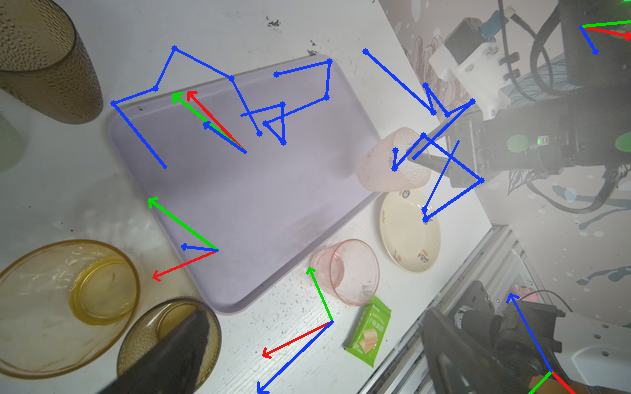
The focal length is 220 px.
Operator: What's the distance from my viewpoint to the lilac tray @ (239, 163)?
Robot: Approx. 31.9 centimeters.
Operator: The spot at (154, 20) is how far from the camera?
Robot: Approx. 31.9 centimeters.
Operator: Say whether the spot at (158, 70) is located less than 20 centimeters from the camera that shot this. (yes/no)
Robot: No.
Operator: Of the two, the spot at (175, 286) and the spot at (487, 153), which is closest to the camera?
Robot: The spot at (487, 153).
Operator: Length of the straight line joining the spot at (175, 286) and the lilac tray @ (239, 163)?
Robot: Approx. 16.2 centimeters.
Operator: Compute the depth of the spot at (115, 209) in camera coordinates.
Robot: Approx. 25.0 centimeters.
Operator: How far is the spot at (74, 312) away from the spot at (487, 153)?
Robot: Approx. 43.0 centimeters.
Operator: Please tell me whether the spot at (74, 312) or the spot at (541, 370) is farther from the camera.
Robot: The spot at (541, 370).
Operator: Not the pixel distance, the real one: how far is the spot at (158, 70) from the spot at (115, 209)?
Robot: Approx. 18.3 centimeters.
